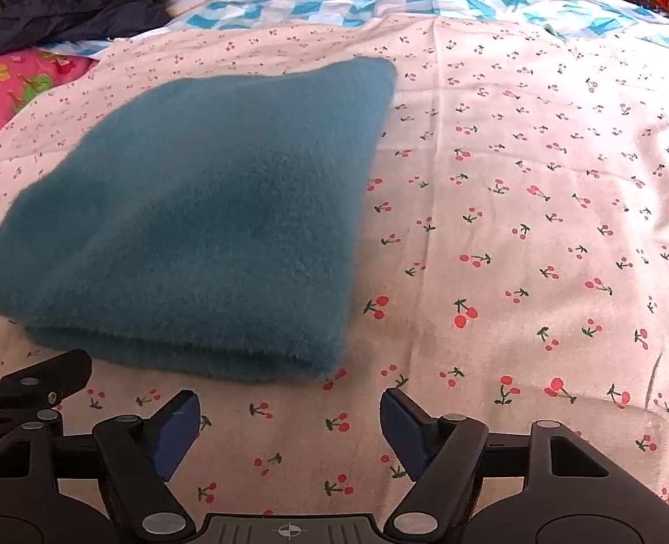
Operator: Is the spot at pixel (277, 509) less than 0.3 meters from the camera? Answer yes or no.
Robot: Yes
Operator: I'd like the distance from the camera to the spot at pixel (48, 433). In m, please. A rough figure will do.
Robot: Around 0.07 meters
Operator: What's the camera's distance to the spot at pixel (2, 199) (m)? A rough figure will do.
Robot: Around 0.37 meters
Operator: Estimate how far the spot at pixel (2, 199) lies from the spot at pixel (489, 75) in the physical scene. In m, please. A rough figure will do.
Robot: Around 0.56 meters
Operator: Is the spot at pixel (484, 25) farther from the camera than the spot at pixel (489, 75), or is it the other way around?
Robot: The spot at pixel (484, 25)
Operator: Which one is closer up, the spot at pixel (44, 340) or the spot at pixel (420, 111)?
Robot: The spot at pixel (44, 340)
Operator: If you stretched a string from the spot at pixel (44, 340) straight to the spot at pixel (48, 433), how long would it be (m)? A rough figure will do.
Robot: Around 0.19 meters
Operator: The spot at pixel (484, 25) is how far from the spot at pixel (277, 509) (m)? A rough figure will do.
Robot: Around 0.59 meters
